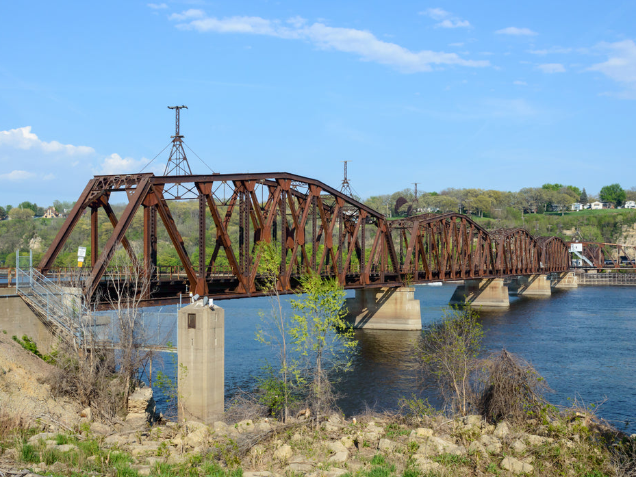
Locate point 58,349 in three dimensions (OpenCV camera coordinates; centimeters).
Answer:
(-1217, 521, 2819)

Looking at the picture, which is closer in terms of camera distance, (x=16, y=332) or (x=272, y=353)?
(x=16, y=332)

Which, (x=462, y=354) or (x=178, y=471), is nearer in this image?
(x=178, y=471)

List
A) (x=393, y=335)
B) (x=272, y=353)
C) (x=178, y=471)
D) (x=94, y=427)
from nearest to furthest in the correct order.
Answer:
(x=178, y=471) < (x=94, y=427) < (x=272, y=353) < (x=393, y=335)

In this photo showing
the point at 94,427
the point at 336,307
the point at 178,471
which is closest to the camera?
the point at 178,471

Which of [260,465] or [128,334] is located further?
[128,334]

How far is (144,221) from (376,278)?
42.9 meters

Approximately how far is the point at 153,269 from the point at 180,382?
8.26 m

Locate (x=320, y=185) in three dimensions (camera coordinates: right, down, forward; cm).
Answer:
(18, -464, 5308)

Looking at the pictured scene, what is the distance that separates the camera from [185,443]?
77.8 ft

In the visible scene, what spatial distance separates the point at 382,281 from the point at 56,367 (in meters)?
48.3

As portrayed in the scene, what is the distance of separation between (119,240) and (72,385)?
878 cm

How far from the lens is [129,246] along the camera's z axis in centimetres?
3456

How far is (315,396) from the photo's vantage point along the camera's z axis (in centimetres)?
3053

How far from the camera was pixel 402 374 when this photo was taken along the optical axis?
46114 mm

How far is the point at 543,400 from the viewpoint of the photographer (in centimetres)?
2723

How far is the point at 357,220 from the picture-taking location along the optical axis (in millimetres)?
68834

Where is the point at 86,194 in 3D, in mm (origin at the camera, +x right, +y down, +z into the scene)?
(-13416, -2577, 34813)

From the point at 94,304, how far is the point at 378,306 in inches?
1870

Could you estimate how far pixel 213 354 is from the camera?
30.7m

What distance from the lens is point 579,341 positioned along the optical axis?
64.5 m

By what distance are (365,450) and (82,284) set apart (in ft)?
59.8

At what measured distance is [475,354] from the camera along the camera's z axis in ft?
103
